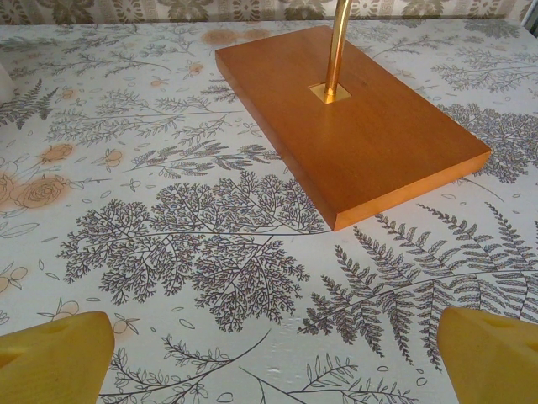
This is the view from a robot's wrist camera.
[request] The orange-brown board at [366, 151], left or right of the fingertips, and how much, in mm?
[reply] About 63 millimetres right.
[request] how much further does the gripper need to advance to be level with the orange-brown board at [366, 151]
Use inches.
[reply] That'd be 5.5 inches.
